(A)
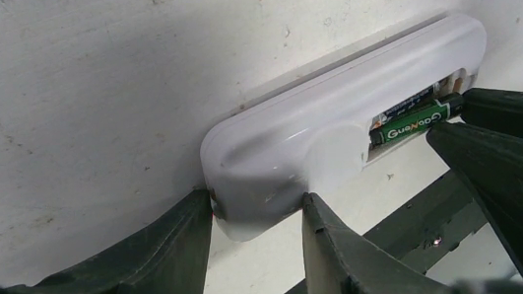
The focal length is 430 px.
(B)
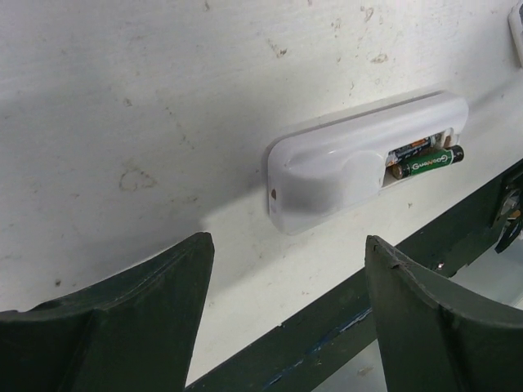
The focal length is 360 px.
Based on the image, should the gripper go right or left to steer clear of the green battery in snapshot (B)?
Left

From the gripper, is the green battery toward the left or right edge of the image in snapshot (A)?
Right

